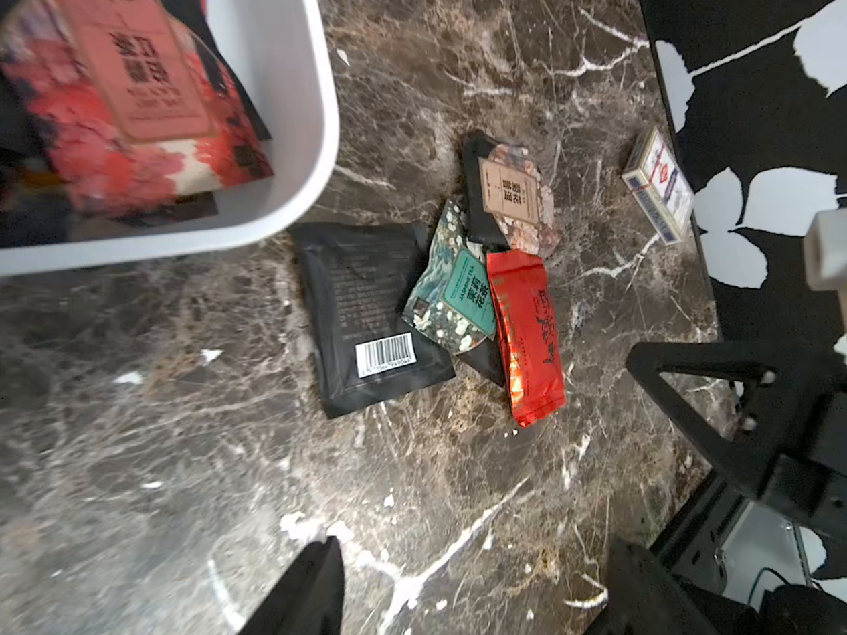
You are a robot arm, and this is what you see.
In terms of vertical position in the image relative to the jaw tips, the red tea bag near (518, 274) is further up.
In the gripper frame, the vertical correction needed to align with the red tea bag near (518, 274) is 2.8 cm down.
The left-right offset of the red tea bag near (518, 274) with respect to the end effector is 2.1 cm right.
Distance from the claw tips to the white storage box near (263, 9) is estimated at 21.1 cm.
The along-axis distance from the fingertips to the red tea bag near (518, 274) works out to 21.4 cm.
